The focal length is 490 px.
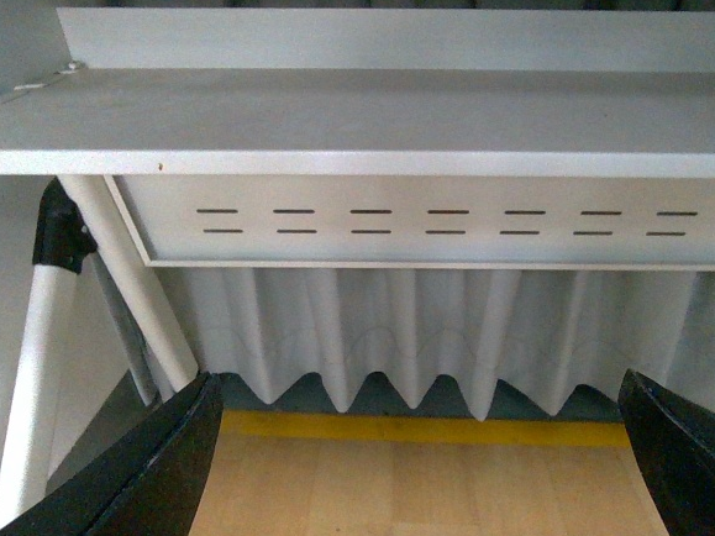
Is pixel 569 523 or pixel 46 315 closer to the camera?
pixel 46 315

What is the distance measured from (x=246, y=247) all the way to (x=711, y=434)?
0.552 m

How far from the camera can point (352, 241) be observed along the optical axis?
591mm

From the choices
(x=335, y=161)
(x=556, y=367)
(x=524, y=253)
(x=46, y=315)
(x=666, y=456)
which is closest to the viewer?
(x=666, y=456)

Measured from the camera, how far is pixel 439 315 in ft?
2.315

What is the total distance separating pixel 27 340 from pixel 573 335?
67.0 cm

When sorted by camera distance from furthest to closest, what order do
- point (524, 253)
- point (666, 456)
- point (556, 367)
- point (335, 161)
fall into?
1. point (556, 367)
2. point (524, 253)
3. point (335, 161)
4. point (666, 456)

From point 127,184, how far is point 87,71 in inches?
4.93

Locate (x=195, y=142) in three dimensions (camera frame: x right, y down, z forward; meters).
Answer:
(-0.121, -0.094, 0.372)

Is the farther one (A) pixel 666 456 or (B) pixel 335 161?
(B) pixel 335 161

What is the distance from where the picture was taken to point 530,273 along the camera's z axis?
0.689 metres

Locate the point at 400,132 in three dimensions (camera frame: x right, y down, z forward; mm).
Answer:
(34, -105, 385)

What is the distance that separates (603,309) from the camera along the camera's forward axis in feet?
2.312

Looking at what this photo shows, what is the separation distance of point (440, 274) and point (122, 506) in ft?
1.990

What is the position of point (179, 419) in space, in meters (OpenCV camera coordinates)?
(-0.030, 0.026, 0.083)

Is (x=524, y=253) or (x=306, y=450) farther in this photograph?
(x=306, y=450)

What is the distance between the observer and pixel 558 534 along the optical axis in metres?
0.648

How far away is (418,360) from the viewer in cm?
72.9

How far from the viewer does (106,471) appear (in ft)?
0.237

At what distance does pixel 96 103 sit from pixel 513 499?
0.709m

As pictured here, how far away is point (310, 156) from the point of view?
0.356 m

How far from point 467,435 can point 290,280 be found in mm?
384

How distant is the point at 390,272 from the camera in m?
0.646
